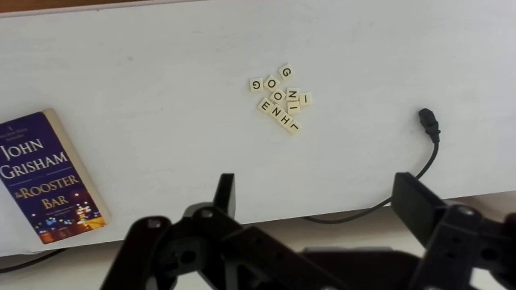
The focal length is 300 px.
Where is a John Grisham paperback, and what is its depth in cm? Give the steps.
Position in the image: (44, 172)
Edges: (13, 119), (76, 235)
Apparent span = √((76 - 13)² + (235 - 119)²) = 132 px
Physical span ≈ 19.1 cm
Distance = focal length · physical span / apparent span = 300 · 19.1 / 132 = 43.4 cm
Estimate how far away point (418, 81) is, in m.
0.454
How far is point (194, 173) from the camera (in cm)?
47.6
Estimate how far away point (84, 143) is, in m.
0.446
